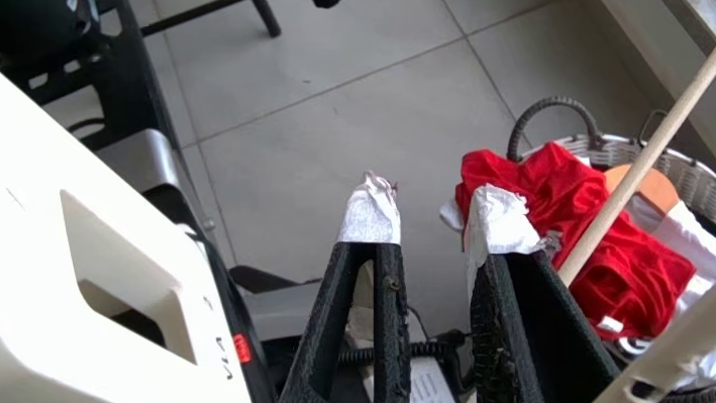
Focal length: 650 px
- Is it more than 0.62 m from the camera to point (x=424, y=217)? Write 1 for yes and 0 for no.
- 1
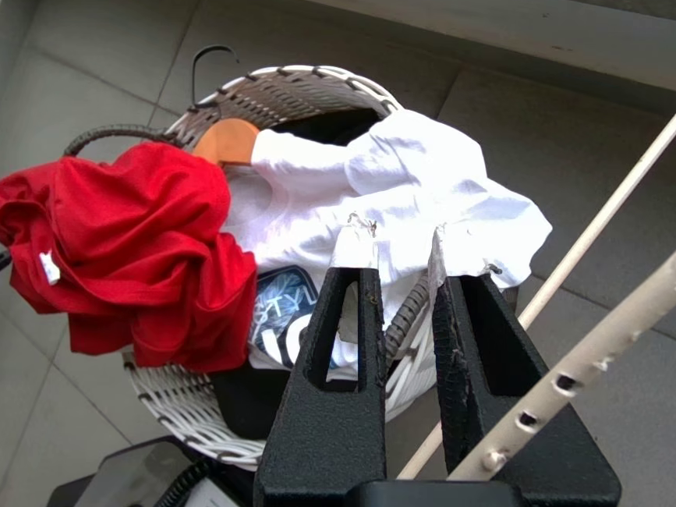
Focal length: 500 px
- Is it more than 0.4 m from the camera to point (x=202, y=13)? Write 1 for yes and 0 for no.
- 1
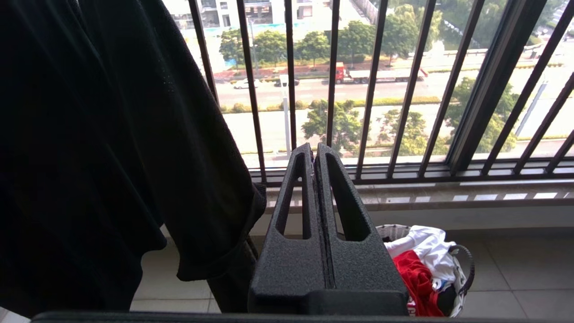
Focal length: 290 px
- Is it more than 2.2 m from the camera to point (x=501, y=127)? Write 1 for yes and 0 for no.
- 0
